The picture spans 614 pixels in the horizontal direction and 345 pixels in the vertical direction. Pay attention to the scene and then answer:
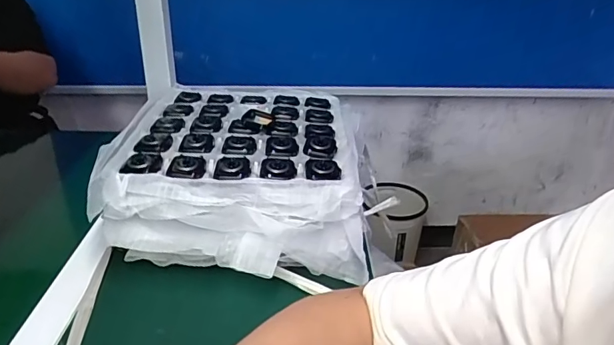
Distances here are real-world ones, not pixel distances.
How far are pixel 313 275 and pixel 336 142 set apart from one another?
16.0 centimetres

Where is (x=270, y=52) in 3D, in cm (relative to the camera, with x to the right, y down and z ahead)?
(-8.3, -26.7, 104.3)

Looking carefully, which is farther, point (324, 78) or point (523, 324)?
point (324, 78)

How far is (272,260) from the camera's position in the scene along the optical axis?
1.560ft

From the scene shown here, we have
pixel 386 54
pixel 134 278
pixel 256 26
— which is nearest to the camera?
pixel 134 278

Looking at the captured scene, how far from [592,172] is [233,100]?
3.909 feet

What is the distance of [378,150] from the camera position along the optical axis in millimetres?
1238

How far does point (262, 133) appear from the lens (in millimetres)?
554

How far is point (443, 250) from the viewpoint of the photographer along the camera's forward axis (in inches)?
55.08

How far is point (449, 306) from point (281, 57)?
864 millimetres

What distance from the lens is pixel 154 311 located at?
0.44 m

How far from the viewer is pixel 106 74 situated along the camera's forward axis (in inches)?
43.31

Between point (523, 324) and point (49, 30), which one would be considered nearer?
point (523, 324)

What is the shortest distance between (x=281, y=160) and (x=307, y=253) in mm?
103

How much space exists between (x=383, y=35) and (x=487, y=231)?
45.8cm

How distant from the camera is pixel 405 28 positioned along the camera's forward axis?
3.270 ft

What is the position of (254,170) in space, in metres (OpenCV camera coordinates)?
(-0.055, -0.002, 0.495)

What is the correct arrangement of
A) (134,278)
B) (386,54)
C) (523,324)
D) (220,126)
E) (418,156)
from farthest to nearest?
(418,156)
(386,54)
(220,126)
(134,278)
(523,324)

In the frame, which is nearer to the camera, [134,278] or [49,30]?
[134,278]

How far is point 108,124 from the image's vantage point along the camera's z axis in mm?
1242

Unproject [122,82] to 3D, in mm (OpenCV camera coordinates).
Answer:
(-442, -216, 1116)

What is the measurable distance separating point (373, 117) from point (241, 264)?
766 mm

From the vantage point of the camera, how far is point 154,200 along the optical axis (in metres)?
0.47
